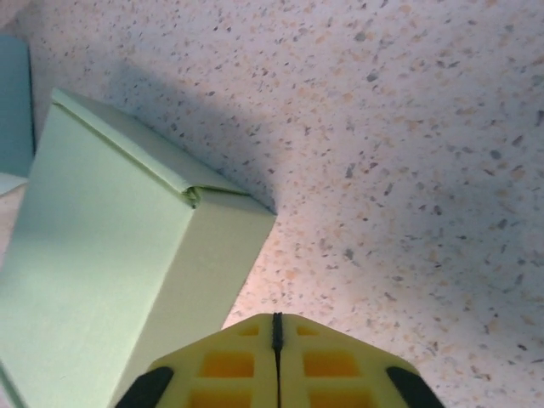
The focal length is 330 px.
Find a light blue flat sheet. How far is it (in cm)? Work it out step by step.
Pixel: (12, 110)
Edge pixels: (17, 38), (17, 187)
Size in the image = 187 - 38 = 149 px
Real size ≈ 11.0 cm
Distance = focal length * real size / size in the image = 330 * 11.0 / 149 = 24.4 cm
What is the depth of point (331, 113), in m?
0.133
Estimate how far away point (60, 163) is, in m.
0.153
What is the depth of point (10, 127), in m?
0.224
